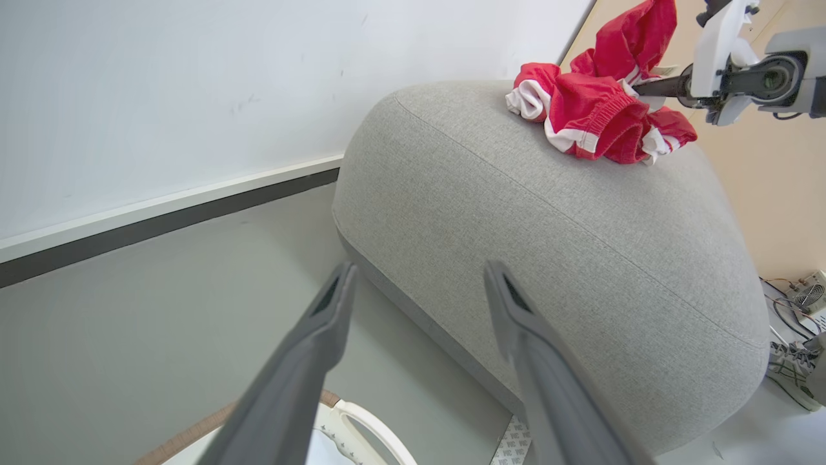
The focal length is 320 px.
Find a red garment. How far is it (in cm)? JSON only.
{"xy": [601, 123], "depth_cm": 32.0}
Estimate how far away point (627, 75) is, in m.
0.359
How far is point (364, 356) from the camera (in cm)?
48.7
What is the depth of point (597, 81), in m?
0.328
